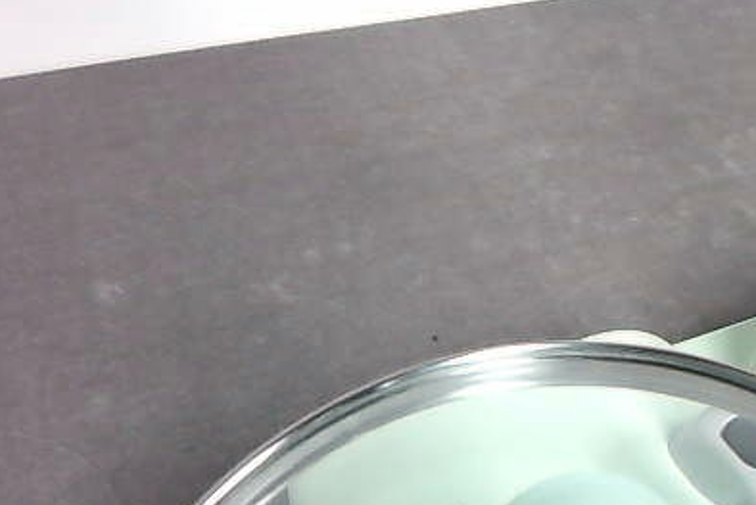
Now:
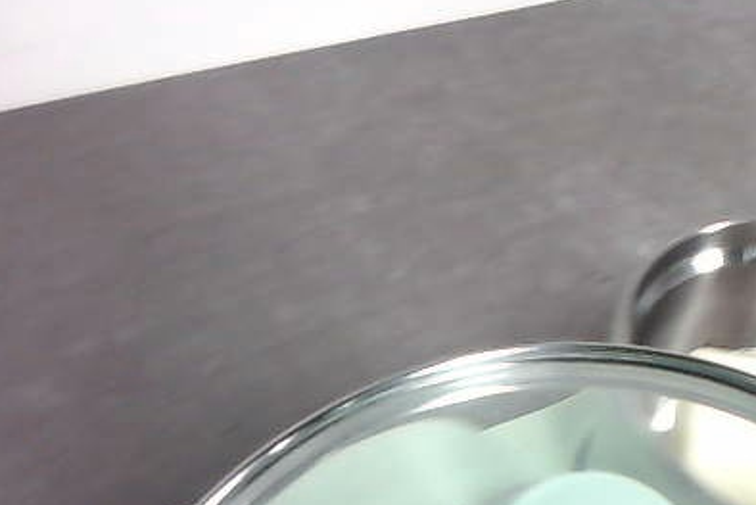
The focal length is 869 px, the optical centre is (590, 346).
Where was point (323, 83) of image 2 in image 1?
[511, 38]
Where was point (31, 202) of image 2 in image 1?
[261, 127]
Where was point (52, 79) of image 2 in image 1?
[279, 18]
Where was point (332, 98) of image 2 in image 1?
[519, 53]
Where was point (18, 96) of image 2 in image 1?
[249, 32]
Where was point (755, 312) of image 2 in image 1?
out of view
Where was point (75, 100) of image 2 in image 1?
[296, 39]
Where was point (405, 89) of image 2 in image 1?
[585, 48]
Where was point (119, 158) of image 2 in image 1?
[335, 94]
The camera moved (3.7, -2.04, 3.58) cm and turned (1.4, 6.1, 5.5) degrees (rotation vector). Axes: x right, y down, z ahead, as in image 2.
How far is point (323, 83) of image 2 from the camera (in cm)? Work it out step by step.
Same point in image 1: (511, 38)
Lens distortion: small
Corrected for the turn = (511, 38) rotated by (-1.4, -6.1, -5.5) degrees = (389, 70)
Parallax in x = 389 - 323 = 66 px
Pixels from centre = 389 - 590 = -201 px
Depth = (focal length * move right - pixels from centre * move ahead) / parallax = (869 * 3.7 - (-201) * 3.58) / 66 = (3215.3 - (-719.58)) / 66 = 3934.88 / 66 = 59.6 cm
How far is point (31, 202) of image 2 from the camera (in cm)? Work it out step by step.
Same point in image 1: (261, 127)
Lens distortion: small
Corrected for the turn = (261, 127) rotated by (-1.4, -6.1, -5.5) degrees = (133, 178)
Parallax in x = 133 - 31 = 102 px
Pixels from centre = 133 - 590 = -457 px
Depth = (focal length * move right - pixels from centre * move ahead) / parallax = (869 * 3.7 - (-457) * 3.58) / 102 = (3215.3 - (-1636.06)) / 102 = 4851.36 / 102 = 47.6 cm
